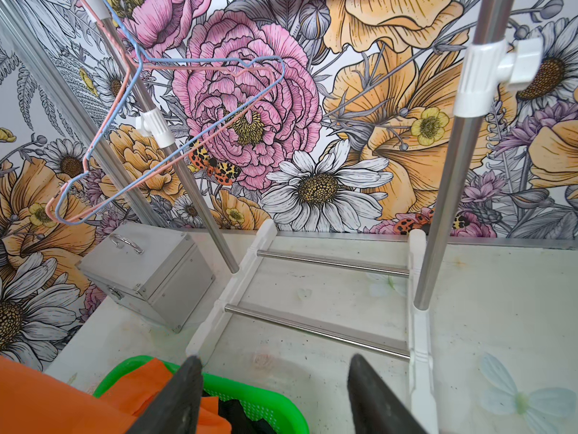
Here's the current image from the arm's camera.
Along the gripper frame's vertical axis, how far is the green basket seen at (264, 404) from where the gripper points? down by 10.9 in
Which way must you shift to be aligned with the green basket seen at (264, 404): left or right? left
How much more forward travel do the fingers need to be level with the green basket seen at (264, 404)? 5.6 in
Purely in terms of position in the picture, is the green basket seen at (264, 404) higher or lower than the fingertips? lower
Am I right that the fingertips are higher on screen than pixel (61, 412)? yes
